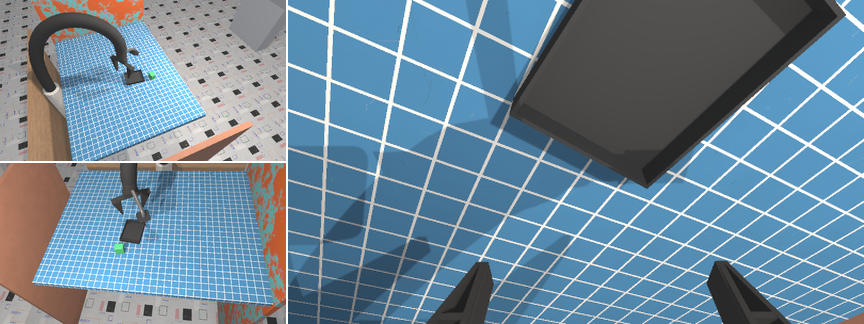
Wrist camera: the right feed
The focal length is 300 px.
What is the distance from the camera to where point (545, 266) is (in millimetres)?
240

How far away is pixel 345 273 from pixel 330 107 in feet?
0.516

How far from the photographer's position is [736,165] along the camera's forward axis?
0.588 feet

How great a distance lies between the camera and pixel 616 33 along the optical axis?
0.412 ft

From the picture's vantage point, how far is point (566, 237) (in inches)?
8.57

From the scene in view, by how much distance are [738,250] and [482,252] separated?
19.7 centimetres

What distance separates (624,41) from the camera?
128mm

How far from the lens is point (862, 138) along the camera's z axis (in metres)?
0.170

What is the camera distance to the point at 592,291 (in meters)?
0.268

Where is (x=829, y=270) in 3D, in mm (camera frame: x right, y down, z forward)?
(218, 94, 260)

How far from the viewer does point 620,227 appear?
212 mm

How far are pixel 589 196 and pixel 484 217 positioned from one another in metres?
0.071

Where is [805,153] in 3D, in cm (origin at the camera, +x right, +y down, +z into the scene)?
(13.3, -0.5, 17.5)

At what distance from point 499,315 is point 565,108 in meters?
0.236

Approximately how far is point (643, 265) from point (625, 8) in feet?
0.640

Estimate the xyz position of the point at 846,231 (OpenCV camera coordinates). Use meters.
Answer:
(0.201, 0.051, 0.224)

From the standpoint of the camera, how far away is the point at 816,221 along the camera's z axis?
0.710ft

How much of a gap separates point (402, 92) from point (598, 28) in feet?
0.315
